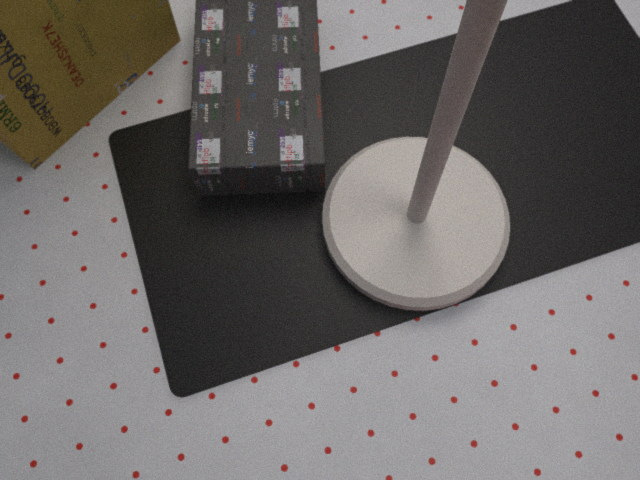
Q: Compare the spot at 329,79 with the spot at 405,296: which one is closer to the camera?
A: spot at 405,296
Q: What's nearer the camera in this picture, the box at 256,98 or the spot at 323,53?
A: box at 256,98
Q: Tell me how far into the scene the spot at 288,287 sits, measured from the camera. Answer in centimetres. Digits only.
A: 44.3
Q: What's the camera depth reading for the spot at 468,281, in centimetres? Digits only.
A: 42.5
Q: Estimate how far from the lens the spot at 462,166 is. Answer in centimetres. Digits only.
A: 45.9
